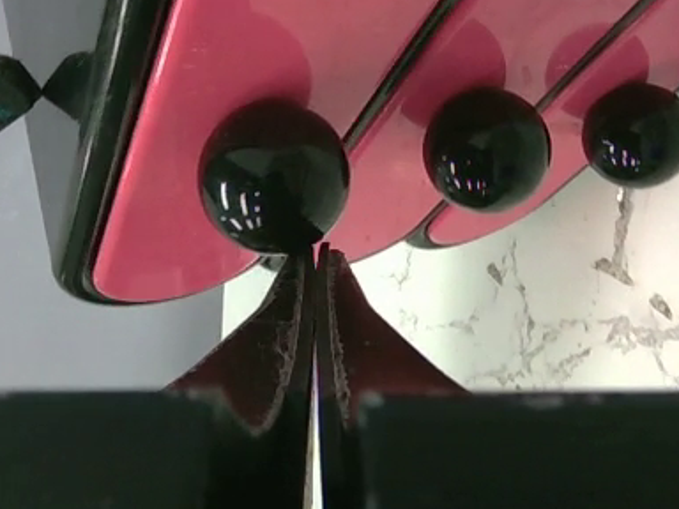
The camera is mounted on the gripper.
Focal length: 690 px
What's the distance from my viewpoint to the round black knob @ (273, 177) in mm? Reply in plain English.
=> 128 mm from the camera.
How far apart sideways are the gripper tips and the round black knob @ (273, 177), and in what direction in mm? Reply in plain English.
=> Roughly 8 mm to the left.
